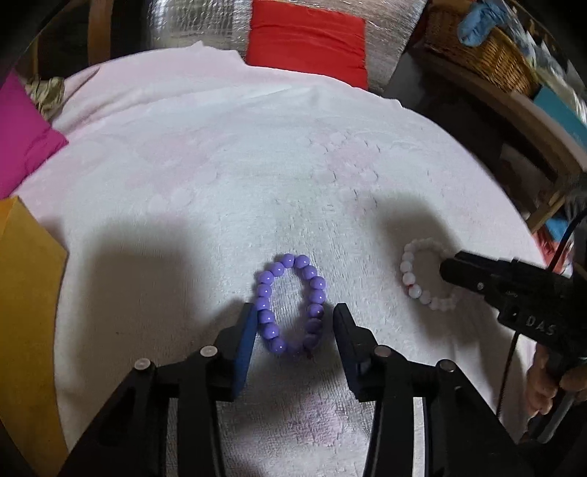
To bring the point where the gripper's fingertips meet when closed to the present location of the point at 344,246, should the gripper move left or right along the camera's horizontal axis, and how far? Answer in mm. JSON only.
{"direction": "right", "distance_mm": 35}

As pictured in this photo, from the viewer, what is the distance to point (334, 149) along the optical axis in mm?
219

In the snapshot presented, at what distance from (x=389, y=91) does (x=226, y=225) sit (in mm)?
1039

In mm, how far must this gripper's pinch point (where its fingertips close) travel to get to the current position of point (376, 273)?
62

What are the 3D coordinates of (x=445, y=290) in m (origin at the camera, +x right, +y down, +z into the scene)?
(0.121, 0.030, 0.147)

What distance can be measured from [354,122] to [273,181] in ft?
0.680

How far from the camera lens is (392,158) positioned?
24.1 centimetres

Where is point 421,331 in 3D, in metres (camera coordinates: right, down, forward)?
(0.085, 0.053, 0.126)

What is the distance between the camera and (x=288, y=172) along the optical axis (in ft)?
0.600

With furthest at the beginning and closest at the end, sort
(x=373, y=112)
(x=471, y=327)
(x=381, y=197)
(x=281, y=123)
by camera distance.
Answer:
(x=373, y=112) > (x=281, y=123) > (x=381, y=197) > (x=471, y=327)

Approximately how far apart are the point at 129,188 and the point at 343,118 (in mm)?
292

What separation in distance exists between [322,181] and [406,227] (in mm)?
83

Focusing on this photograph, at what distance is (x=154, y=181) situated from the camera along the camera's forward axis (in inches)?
5.96

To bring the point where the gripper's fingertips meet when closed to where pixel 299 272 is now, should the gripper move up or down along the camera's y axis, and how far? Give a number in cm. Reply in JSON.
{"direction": "up", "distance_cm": 2.3}

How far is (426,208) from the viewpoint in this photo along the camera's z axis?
0.199m

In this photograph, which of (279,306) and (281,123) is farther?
(281,123)

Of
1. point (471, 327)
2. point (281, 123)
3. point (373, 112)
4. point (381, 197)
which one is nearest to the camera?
point (471, 327)

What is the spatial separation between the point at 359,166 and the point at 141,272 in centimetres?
21.1

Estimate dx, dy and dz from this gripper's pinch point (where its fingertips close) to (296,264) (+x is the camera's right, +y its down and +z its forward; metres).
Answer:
(0.003, -0.028, 0.005)

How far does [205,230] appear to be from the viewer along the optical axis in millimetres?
137

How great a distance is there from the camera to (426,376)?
0.064 m

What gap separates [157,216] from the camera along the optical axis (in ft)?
0.442

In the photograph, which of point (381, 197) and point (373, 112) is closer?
point (381, 197)

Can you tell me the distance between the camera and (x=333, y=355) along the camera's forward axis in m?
0.110

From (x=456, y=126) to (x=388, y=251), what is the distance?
1031mm

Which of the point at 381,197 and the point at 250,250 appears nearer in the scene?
the point at 250,250

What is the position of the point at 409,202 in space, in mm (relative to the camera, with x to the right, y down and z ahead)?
(115, -49, 197)
